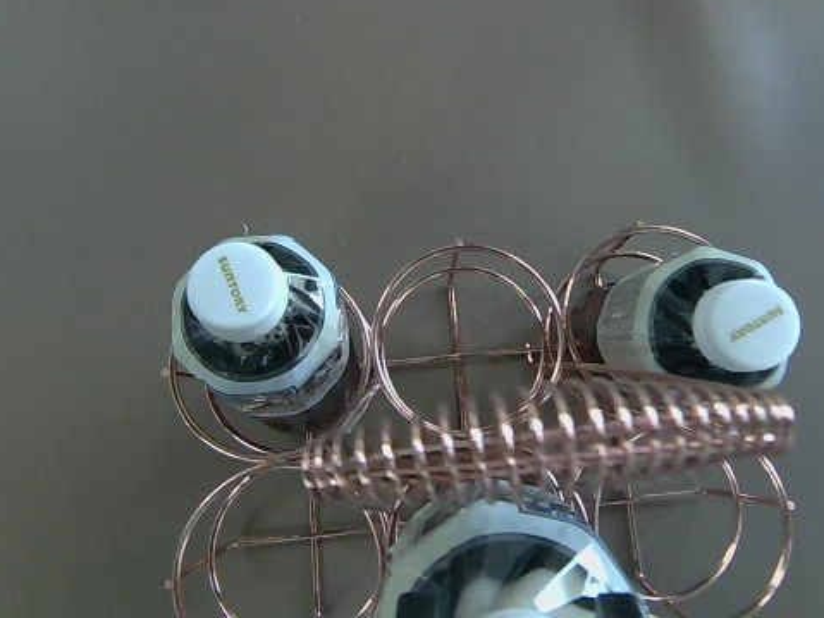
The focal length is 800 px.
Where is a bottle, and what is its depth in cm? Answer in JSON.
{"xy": [260, 333], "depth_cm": 24.8}
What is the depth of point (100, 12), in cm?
49.8
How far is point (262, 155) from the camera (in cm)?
47.9
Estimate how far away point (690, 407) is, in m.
0.159
